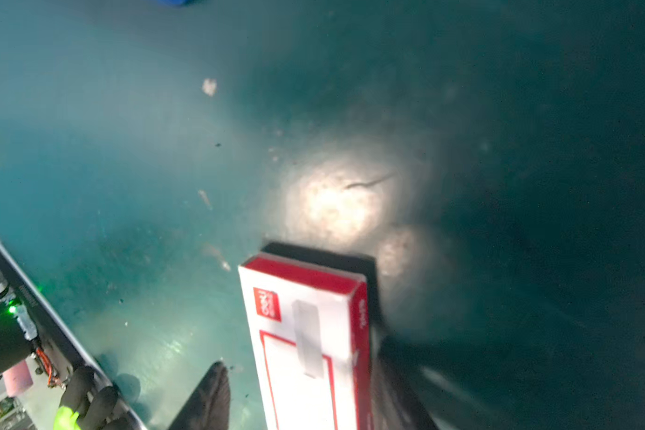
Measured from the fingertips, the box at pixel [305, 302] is 1 inch away.
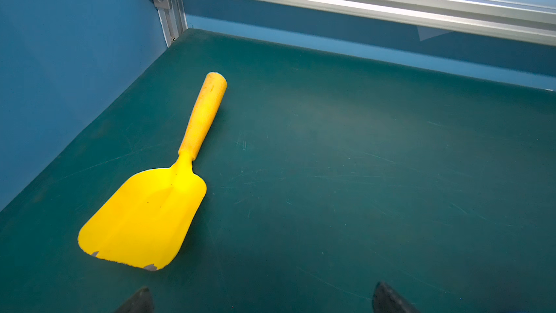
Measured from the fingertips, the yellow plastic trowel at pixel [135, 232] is 4 inches away.
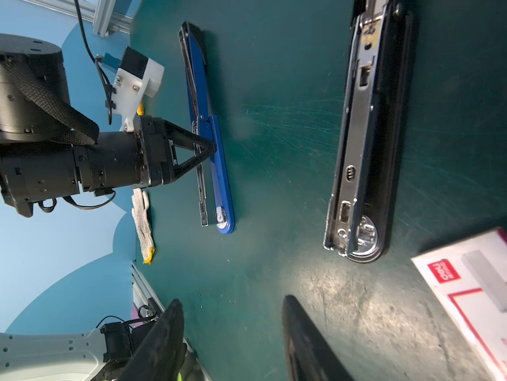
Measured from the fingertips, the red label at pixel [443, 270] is 5 inches away.
